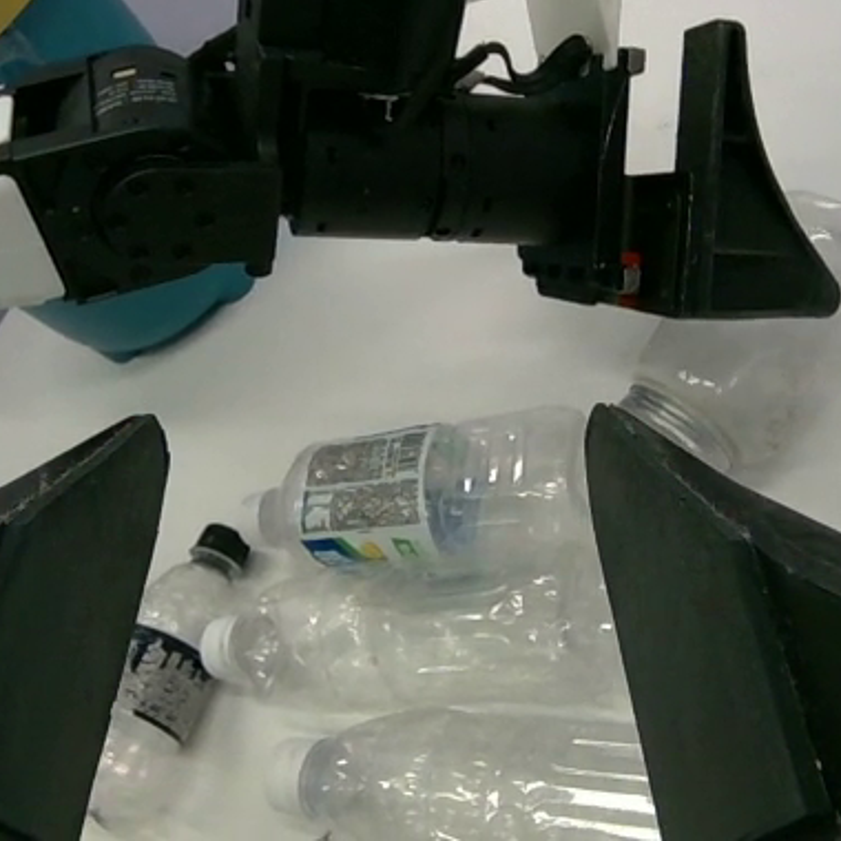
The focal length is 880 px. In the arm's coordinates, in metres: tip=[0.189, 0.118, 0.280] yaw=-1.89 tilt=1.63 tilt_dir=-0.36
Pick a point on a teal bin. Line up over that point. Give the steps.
Teal bin: at (25, 5)
Where the gripper would land: (760, 808)
Offset right in the picture ≈ -0.234 m
Offset up in the picture ≈ 0.382 m
Picture right, in the arm's axes = (cos(yaw), sin(yaw)) = (cos(-1.89), sin(-1.89)) = (-0.314, -0.949)
Picture up, in the arm's axes = (-sin(yaw), cos(yaw)) = (0.949, -0.314)
Move = offset right × picture right + offset up × picture up = -0.234 × (-0.314, -0.949) + 0.382 × (0.949, -0.314) = (0.436, 0.102) m
Target = tip + move = (0.189, 0.118) + (0.436, 0.102) = (0.625, 0.220) m
Length of the move = √(0.436² + 0.102²) = 0.448 m
Lined up before the move (within 0.02 m)? 0.448 ≥ 0.02, so no
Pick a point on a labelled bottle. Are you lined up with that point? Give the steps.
Labelled bottle: at (727, 388)
Where the gripper would land: (760, 808)
Offset right in the picture ≈ 0.038 m (as if seen from straight overhead; perspective puts the point's pixel left of the landing spot)
Offset up in the picture ≈ 0.161 m
Picture right, in the arm's axes = (cos(yaw), sin(yaw)) = (cos(-1.89), sin(-1.89)) = (-0.314, -0.949)
Picture up, in the arm's axes = (-sin(yaw), cos(yaw)) = (0.949, -0.314)
Move = offset right × picture right + offset up × picture up = 0.038 × (-0.314, -0.949) + 0.161 × (0.949, -0.314) = (0.141, -0.087) m
Target = tip + move = (0.189, 0.118) + (0.141, -0.087) = (0.330, 0.031) m
Length of the move = √(0.141² + (-0.087)²) = 0.166 m
Lined up (within 0.02 m)? 0.166 ≥ 0.02, so no
